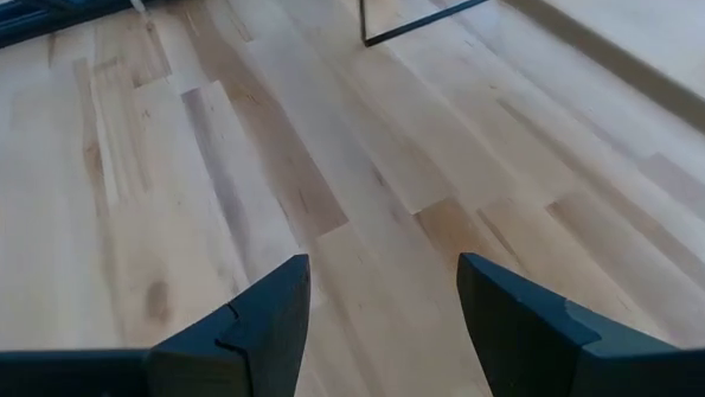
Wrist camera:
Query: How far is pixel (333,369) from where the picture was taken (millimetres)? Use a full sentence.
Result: Pixel (333,369) has a depth from the camera of 240 millimetres.
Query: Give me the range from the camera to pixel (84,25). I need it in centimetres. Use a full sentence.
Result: From where the picture was taken, pixel (84,25) is about 50.3 centimetres away.
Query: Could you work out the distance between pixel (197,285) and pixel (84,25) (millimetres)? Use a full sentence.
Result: The segment joining pixel (197,285) and pixel (84,25) has a length of 439 millimetres.
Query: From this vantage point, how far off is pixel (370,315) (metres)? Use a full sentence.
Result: The distance between the lens and pixel (370,315) is 0.257 metres.
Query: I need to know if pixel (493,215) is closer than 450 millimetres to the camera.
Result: Yes.
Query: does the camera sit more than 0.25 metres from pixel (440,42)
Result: Yes.
